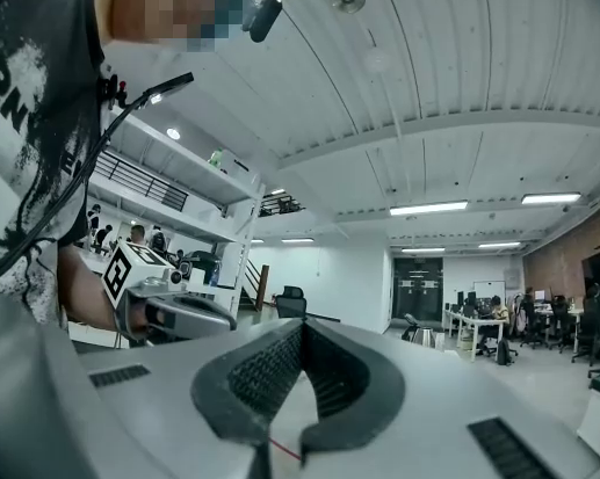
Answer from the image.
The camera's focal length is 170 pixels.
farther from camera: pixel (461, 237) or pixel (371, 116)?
pixel (461, 237)

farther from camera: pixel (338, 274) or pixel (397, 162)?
pixel (338, 274)

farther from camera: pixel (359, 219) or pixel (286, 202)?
pixel (286, 202)

